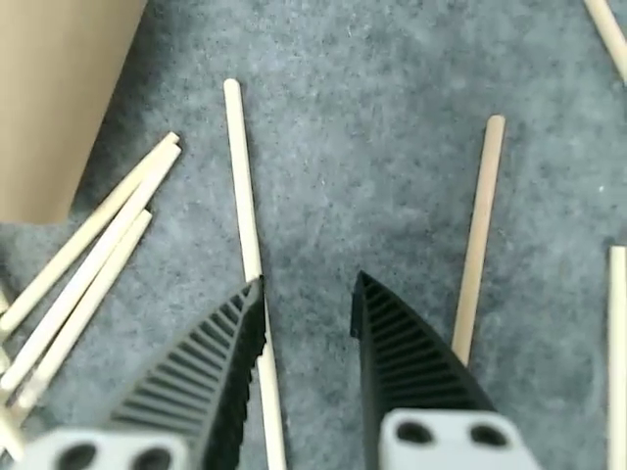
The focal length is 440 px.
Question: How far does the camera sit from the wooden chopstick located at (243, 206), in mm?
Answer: Approximately 154 mm.

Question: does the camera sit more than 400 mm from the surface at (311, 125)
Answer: no

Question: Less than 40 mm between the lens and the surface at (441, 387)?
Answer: no

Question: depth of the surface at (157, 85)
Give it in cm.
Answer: I'd estimate 15 cm.

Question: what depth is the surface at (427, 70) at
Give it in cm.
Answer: About 15 cm.

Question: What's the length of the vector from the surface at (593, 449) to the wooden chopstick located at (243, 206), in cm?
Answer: Roughly 15 cm.

